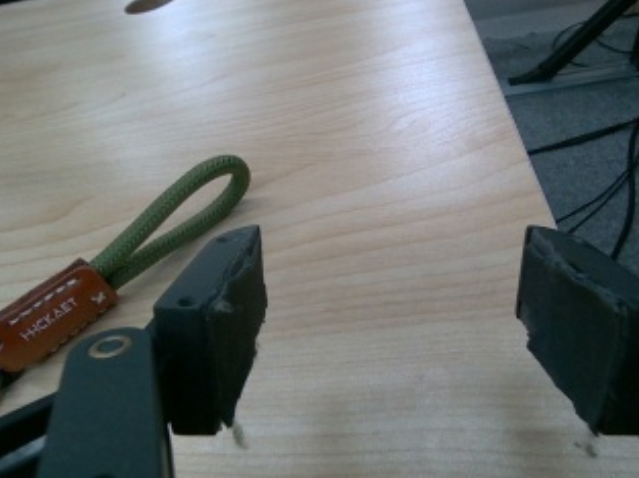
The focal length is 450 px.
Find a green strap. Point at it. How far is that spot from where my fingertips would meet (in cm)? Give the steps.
Where the fingertips would meet: pixel (391, 258), depth ≈ 11.2 cm
Green strap: pixel (121, 262), depth ≈ 15.6 cm
Ahead = object depth - fingertip depth = 15.6 - 11.2 = 4.4 cm
Right of the fingertips ≈ -9.2 cm
Down from the fingertips ≈ 0.4 cm
Total distance = √(ahead² + right² + down²) = √(4.4² + (-9.2)² + 0.4²) = 10.2 cm
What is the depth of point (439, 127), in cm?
19.6
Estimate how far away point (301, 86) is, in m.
0.240
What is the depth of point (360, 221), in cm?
16.7
